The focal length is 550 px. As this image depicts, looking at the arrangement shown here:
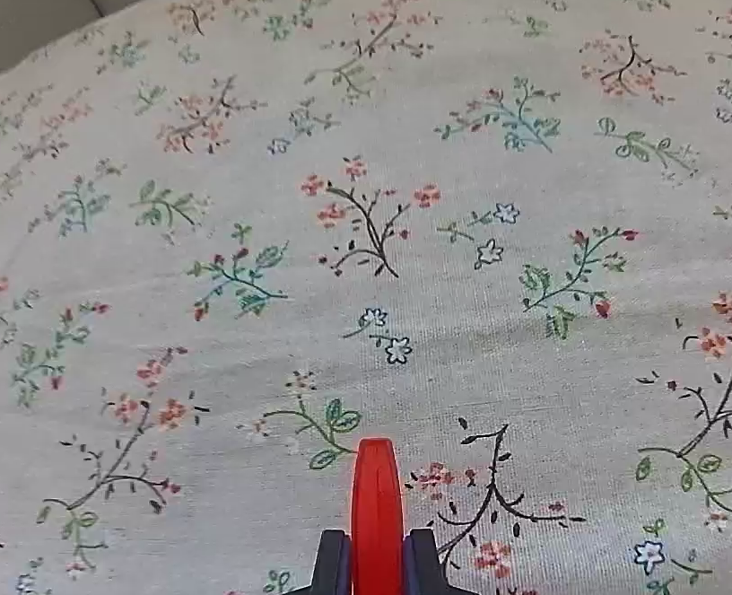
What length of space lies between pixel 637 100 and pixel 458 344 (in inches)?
5.76

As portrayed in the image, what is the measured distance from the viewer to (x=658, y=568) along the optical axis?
0.395 feet

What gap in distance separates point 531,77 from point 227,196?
142 millimetres

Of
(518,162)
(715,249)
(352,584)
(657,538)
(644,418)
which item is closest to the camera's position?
(352,584)

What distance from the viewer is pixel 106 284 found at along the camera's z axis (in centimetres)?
21.1

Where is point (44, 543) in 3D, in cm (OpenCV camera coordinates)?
(-11.6, 8.1, 15.6)

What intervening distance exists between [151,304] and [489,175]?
0.447ft

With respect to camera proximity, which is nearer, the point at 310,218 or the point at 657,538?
the point at 657,538

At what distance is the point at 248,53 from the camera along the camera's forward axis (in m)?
0.274

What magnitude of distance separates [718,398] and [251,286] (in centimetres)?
16.1

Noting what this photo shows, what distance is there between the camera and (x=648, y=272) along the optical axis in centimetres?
17.1

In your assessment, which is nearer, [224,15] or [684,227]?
[684,227]

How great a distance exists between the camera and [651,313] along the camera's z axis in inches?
6.40

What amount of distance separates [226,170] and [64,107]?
15.8 centimetres

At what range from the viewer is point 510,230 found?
0.188 m

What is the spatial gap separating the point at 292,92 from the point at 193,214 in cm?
7.7

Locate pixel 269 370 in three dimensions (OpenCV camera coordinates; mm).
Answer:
(-31, 23, 176)

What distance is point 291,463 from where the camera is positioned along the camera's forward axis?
0.158 metres

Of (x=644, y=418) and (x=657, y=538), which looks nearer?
(x=657, y=538)

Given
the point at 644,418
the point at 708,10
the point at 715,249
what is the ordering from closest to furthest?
the point at 644,418 < the point at 715,249 < the point at 708,10

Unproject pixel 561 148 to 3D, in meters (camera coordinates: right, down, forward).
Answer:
(0.076, -0.062, 0.205)

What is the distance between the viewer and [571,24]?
9.67 inches

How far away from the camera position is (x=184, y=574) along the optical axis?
14.4cm
